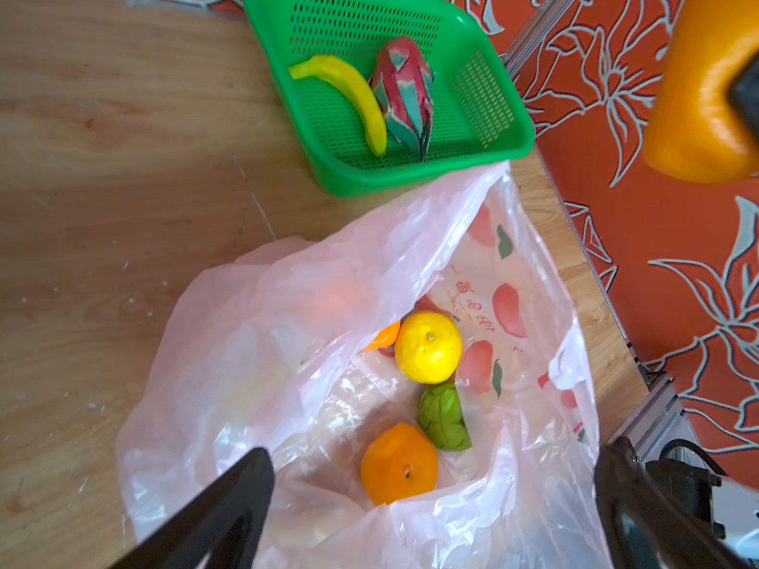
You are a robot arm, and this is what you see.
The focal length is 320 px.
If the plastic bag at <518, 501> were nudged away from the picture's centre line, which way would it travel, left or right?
right
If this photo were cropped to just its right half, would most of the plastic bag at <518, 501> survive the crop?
yes
